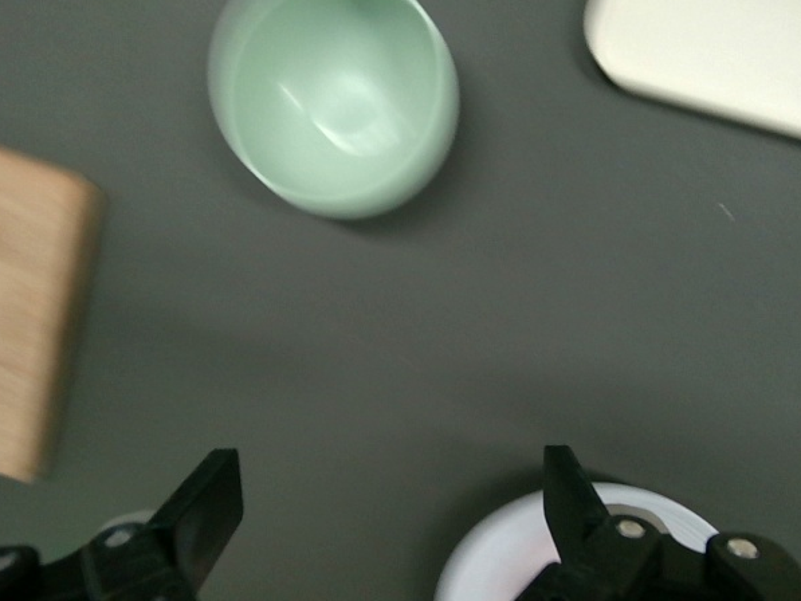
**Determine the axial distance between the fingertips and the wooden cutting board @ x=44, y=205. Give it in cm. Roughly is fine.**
21 cm

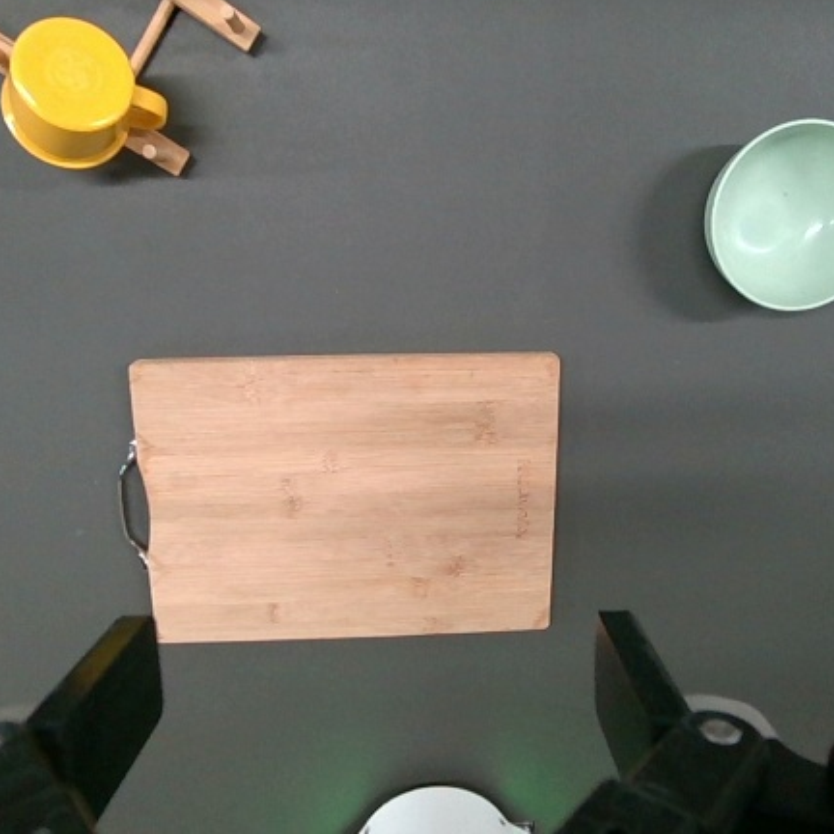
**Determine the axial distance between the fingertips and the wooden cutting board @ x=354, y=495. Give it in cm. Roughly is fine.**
43 cm

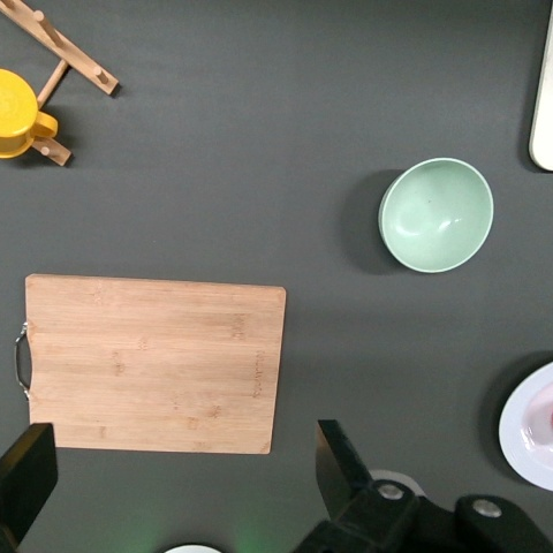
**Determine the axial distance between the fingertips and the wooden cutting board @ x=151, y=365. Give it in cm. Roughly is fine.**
42 cm

